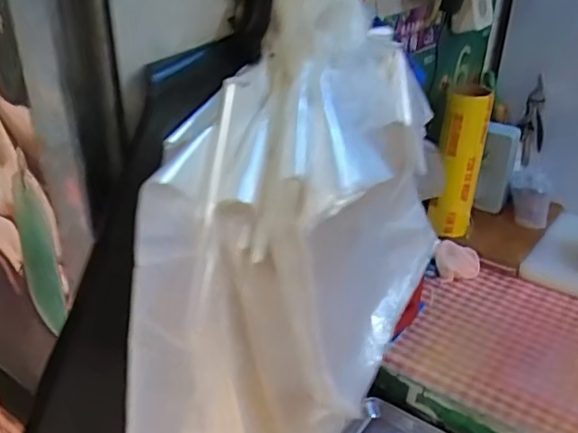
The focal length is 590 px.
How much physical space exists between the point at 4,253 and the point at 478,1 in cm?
92.7

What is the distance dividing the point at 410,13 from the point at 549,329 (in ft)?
2.01

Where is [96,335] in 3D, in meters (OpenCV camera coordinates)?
(-0.125, 0.077, 0.374)

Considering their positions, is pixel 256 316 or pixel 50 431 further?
pixel 256 316

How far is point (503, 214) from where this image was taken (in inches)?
52.55

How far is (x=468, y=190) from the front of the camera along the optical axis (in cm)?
120.6

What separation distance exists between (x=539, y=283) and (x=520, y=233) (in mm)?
143

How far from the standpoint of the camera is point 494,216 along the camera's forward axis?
52.32 inches

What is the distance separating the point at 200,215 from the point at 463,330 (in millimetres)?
804

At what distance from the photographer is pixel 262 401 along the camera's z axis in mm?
509

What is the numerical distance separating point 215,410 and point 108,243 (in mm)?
184

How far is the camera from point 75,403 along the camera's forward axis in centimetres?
39.1

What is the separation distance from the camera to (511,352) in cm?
103.6

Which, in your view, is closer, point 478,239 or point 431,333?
point 431,333

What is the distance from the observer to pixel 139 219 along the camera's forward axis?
372 mm

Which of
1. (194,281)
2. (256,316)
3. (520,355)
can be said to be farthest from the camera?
(520,355)

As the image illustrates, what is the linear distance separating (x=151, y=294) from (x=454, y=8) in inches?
33.60

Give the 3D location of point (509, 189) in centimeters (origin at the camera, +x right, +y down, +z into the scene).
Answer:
(49.2, -5.9, 135.1)

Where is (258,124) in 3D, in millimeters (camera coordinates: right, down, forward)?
(-22, -67, 427)

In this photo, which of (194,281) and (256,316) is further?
(256,316)

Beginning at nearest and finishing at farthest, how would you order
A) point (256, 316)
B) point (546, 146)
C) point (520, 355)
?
point (256, 316), point (520, 355), point (546, 146)

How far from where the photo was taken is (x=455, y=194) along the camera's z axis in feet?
3.98

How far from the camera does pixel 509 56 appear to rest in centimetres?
117.1
